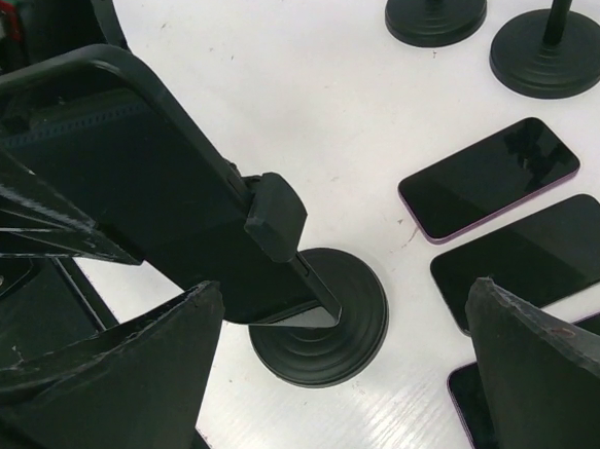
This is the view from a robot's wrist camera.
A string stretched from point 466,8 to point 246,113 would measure 0.26 m.
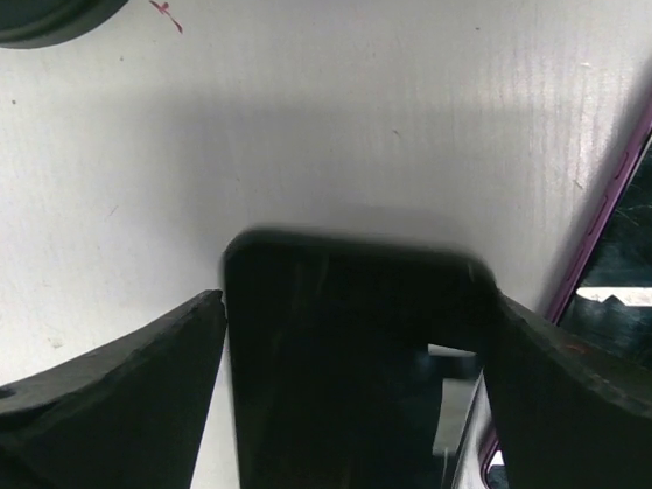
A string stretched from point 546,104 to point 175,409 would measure 0.12 m.
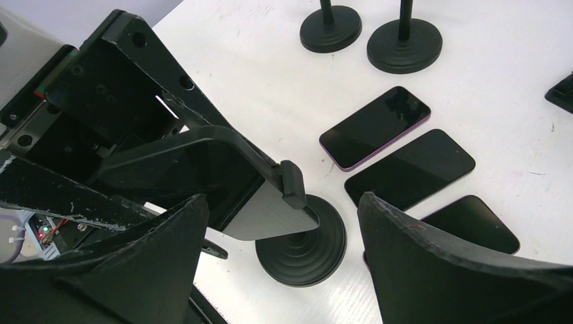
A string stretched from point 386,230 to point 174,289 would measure 0.08 m.
